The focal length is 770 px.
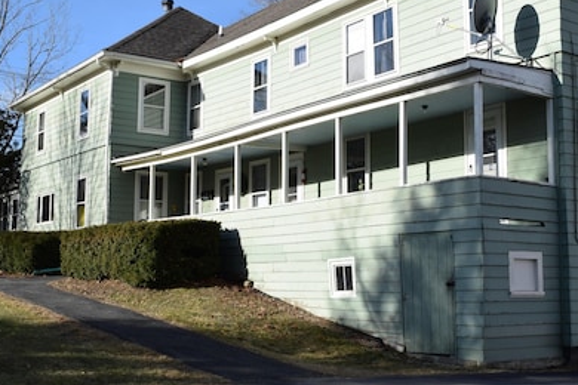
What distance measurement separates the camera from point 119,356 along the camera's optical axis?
10813mm

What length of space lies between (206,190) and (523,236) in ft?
40.2

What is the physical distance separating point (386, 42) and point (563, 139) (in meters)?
5.07

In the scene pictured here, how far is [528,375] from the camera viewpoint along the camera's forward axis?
11.1 metres

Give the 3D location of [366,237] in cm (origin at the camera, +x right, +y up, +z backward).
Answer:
(141, -82, -1389)

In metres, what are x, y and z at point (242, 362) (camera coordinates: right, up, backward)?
(-0.66, -2.43, -11.07)

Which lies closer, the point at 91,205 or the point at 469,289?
the point at 469,289

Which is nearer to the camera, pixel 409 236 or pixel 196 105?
pixel 409 236

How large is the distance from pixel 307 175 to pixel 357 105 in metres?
4.96

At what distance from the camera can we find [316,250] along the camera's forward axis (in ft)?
49.3

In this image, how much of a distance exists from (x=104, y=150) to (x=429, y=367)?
14306 millimetres

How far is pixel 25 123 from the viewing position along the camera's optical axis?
30040mm

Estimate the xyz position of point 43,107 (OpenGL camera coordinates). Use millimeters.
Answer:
(-8811, 3065, -28620)

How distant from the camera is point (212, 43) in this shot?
23937mm

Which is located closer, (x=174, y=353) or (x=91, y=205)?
(x=174, y=353)

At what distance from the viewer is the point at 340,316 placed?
14409mm

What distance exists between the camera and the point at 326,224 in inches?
583

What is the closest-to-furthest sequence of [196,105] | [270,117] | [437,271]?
1. [437,271]
2. [270,117]
3. [196,105]

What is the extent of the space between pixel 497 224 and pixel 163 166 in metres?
12.6

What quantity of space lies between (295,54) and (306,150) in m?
2.49

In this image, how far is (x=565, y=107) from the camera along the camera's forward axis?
13.1m

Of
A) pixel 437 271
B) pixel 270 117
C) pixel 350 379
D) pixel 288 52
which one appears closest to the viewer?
pixel 350 379

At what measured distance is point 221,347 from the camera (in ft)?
39.3
